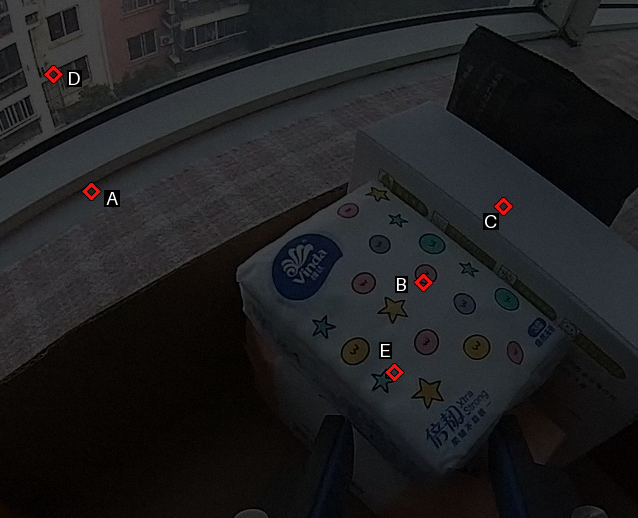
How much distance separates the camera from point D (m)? 0.288 metres.
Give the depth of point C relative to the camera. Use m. 0.147 metres.
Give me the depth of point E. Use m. 0.123 metres.
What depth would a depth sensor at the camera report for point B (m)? 0.140 metres.
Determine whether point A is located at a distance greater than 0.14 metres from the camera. Yes.
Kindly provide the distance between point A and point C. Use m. 0.291 metres.
